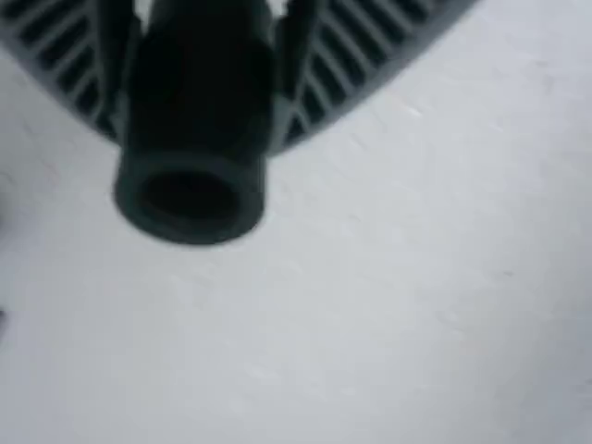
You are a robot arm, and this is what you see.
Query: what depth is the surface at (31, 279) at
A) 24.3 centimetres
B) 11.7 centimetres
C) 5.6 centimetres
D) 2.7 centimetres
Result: A
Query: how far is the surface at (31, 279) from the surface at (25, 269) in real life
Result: 0.7 centimetres
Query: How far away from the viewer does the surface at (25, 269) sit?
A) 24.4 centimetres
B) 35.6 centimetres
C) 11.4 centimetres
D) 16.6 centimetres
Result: A
